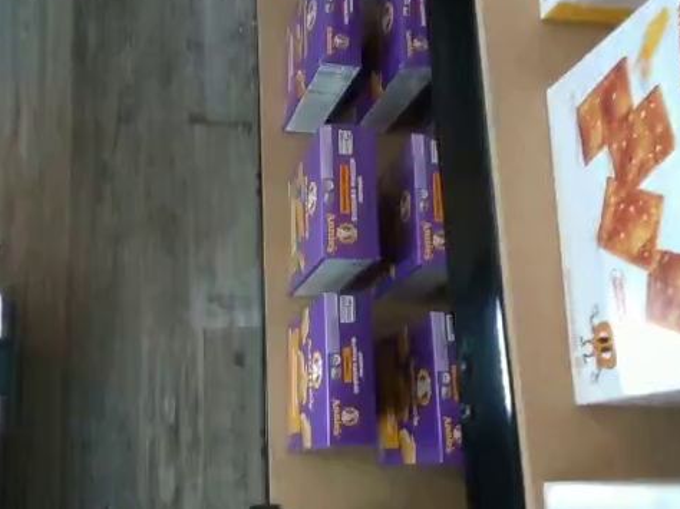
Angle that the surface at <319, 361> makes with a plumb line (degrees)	7°
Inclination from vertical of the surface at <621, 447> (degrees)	90°
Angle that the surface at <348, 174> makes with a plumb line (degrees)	88°
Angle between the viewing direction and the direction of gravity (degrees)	17°
